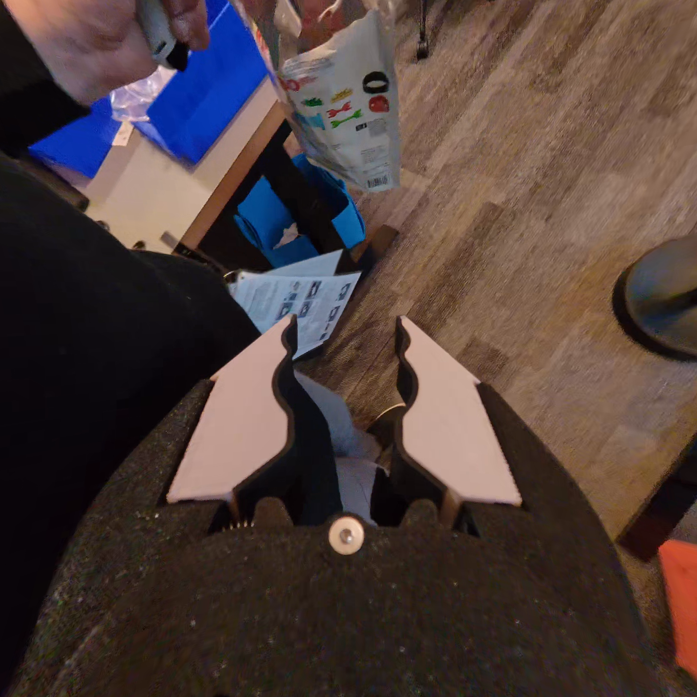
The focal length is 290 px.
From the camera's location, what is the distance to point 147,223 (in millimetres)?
532

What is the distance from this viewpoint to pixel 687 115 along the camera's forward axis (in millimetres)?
1011

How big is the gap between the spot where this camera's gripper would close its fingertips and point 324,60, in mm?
234

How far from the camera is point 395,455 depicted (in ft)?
0.243

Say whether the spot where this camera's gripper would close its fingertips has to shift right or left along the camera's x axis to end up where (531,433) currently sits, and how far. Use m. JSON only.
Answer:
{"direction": "right", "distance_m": 0.047}

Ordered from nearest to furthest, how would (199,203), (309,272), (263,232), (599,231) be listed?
(199,203) → (309,272) → (599,231) → (263,232)

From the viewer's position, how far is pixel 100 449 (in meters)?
0.131

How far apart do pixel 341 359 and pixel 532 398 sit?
69.8cm

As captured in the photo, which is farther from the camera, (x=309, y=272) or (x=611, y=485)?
(x=611, y=485)

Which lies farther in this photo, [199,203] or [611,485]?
[611,485]

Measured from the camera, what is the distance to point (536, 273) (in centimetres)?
105.6

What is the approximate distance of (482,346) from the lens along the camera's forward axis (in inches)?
41.74

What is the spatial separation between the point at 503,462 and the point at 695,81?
1.799m

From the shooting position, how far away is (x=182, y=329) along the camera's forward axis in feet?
0.628

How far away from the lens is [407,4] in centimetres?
151.1

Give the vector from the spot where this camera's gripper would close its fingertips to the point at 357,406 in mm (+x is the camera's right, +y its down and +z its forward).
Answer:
(33, 244, 1004)

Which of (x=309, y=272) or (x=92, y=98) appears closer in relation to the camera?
(x=92, y=98)

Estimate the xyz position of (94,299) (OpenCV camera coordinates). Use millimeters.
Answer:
(-128, -25, 147)

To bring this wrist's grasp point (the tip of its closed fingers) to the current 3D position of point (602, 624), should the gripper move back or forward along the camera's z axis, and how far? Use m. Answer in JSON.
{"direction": "back", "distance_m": 0.108}

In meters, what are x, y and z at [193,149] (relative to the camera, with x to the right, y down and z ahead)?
(-0.267, -0.343, 0.505)

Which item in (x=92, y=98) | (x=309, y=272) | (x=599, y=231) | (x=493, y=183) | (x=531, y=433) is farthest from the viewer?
(x=493, y=183)

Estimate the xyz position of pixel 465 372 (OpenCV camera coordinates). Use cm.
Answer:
(3.9, 0.8, 9.7)

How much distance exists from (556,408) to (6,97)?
1251 millimetres

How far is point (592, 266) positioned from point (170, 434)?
1.319m

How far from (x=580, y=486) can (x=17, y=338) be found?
1.215 meters

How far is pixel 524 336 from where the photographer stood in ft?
3.360
